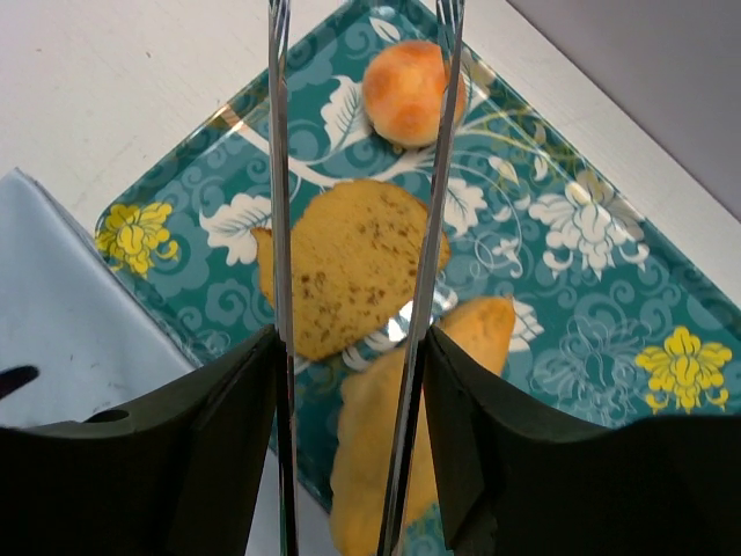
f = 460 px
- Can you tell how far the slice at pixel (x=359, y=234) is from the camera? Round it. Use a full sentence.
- The image puts the slice at pixel (x=359, y=234) at a depth of 27 cm.
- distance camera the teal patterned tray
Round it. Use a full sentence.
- The teal patterned tray lies at roughly 29 cm from the camera.
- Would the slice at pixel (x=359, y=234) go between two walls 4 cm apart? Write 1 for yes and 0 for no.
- 0
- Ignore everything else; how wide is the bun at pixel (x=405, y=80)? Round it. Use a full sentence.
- The physical width of the bun at pixel (x=405, y=80) comes out to 5 cm.
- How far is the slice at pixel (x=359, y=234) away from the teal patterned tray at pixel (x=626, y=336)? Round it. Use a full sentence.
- The direct distance between the slice at pixel (x=359, y=234) and the teal patterned tray at pixel (x=626, y=336) works out to 18 cm.
